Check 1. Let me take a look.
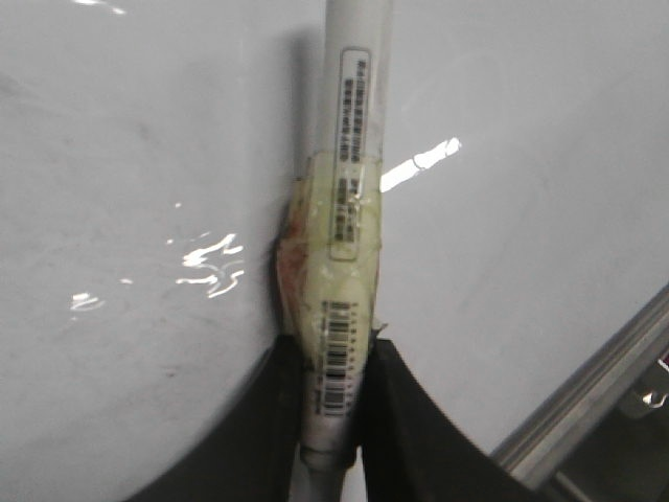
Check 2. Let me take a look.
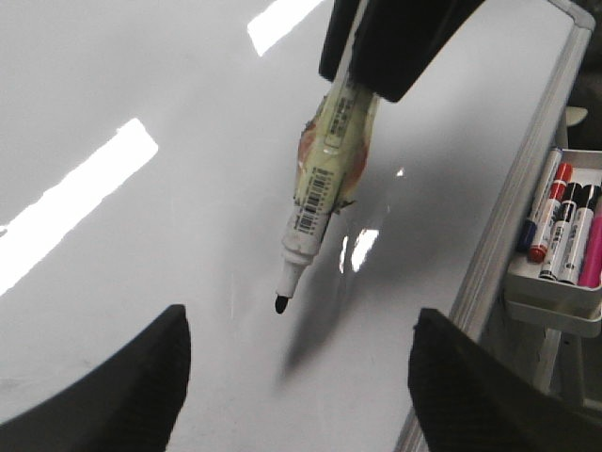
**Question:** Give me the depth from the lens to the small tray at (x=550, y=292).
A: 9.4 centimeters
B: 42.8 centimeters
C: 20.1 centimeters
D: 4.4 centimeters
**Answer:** B: 42.8 centimeters

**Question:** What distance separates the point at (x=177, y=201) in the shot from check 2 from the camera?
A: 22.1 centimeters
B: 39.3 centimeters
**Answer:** A: 22.1 centimeters

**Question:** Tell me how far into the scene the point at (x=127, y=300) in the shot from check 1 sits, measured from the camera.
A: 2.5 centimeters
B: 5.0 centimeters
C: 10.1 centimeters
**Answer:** C: 10.1 centimeters

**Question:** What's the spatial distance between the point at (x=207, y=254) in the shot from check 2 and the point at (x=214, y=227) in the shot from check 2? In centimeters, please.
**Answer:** 1.5 centimeters.

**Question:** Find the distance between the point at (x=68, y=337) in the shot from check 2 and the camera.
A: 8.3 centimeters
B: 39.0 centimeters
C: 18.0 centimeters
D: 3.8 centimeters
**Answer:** C: 18.0 centimeters

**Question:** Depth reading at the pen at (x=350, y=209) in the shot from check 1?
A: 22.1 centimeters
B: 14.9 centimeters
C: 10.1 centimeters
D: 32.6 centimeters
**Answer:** C: 10.1 centimeters

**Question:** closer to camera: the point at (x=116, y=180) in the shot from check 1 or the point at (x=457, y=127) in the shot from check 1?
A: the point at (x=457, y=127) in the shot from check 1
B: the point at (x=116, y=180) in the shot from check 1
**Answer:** B: the point at (x=116, y=180) in the shot from check 1

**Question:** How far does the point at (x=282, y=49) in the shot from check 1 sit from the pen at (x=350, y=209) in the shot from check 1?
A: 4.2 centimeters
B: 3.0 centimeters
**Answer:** A: 4.2 centimeters

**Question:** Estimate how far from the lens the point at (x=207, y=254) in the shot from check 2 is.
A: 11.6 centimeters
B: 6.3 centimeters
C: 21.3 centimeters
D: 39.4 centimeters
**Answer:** C: 21.3 centimeters

